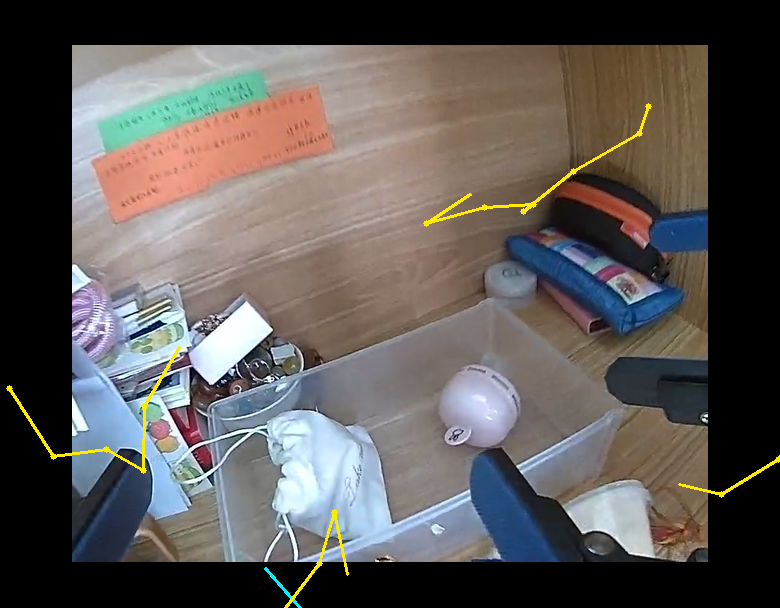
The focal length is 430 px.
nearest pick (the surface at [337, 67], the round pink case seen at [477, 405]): round pink case seen at [477, 405]
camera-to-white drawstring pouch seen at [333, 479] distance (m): 0.257
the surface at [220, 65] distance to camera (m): 0.299
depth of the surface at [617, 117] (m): 0.414
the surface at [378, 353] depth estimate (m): 0.343
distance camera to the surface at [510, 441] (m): 0.331
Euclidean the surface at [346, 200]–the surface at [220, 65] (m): 0.173
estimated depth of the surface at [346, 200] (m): 0.407
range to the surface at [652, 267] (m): 0.398
